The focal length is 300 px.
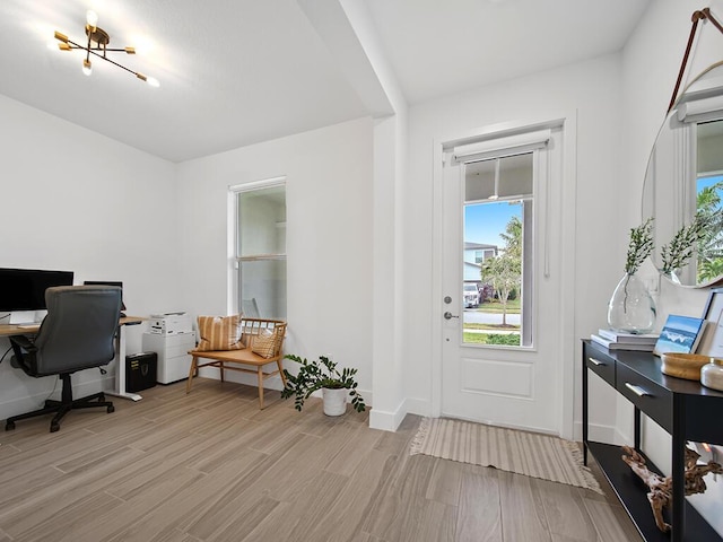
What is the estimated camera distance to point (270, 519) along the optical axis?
4.71ft

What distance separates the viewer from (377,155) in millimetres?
2408

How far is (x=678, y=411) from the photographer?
931mm

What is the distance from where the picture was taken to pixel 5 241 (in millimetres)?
2594

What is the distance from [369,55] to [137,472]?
290 centimetres

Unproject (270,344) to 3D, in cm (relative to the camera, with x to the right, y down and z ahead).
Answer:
(-89, 73, 292)

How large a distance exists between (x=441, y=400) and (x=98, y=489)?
2303mm

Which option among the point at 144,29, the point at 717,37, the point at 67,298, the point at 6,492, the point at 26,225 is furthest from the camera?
the point at 26,225

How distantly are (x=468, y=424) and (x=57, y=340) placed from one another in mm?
3294

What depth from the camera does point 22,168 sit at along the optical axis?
2693 millimetres

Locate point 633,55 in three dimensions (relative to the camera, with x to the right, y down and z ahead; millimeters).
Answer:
(1729, -1370, 1896)

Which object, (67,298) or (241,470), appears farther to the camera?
(67,298)

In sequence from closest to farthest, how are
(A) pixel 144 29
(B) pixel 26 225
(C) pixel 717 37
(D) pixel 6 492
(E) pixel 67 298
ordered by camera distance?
(C) pixel 717 37 < (D) pixel 6 492 < (A) pixel 144 29 < (E) pixel 67 298 < (B) pixel 26 225

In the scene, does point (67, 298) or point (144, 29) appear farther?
point (67, 298)

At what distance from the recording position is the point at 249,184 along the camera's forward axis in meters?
3.56

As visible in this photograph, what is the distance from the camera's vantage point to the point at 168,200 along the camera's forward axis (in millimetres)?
3932

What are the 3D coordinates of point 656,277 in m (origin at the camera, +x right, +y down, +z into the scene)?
(1.66, 0.03, 1.68)

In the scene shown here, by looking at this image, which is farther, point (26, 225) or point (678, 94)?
point (26, 225)

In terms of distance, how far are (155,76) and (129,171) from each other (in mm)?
1648

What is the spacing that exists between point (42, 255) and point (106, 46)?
2.04m

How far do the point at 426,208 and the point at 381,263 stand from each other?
64 centimetres

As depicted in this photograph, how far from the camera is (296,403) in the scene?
8.64 feet

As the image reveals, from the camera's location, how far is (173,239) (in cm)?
396
